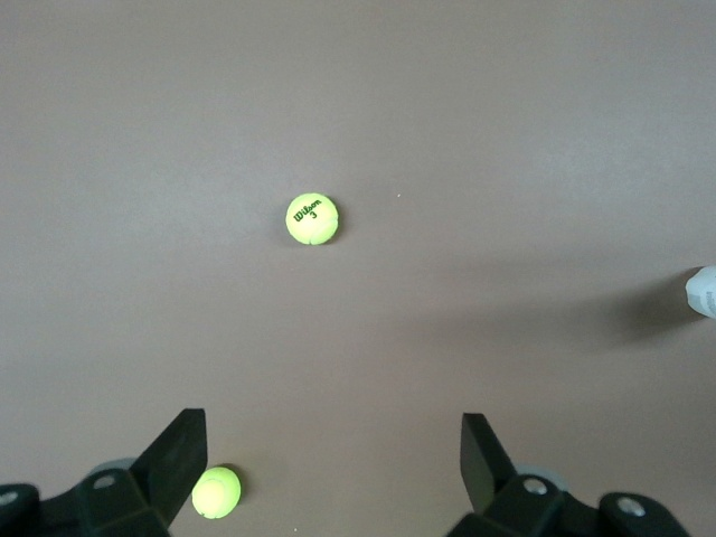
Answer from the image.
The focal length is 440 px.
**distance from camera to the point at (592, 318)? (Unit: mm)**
The point at (592, 318) sits about 622 mm away.

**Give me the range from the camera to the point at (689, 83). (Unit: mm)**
Around 584 mm.

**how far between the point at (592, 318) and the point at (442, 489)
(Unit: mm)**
roughly 339 mm

